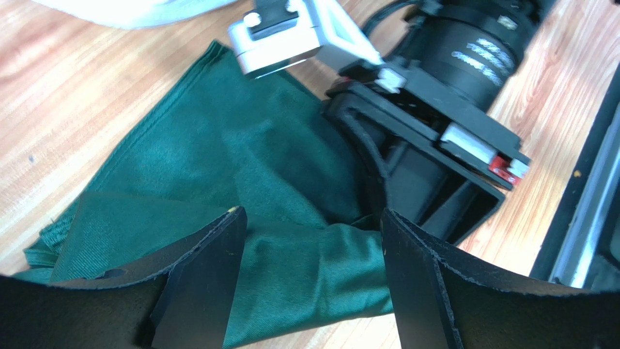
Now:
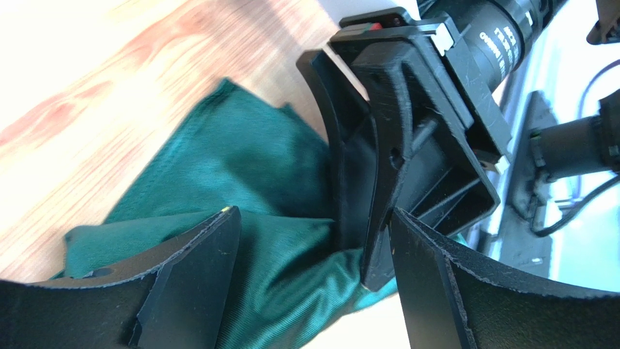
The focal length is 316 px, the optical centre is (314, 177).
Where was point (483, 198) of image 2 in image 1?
moved
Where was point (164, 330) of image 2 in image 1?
on the gripper
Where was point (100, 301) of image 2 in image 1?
on the gripper
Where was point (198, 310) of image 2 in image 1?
on the gripper
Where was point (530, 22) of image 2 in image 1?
moved
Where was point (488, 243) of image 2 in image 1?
hidden
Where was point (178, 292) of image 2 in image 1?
on the gripper
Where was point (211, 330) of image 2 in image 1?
on the gripper
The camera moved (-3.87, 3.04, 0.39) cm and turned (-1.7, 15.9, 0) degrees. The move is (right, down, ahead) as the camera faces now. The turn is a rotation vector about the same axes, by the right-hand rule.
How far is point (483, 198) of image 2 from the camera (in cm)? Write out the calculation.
Same point in image 1: it moved, so can't triangulate
Depth by eye ≈ 15.4 cm
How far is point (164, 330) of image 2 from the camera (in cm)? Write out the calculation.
Same point in image 1: it moves with the camera, so can't triangulate
Depth by eye ≈ 7.6 cm
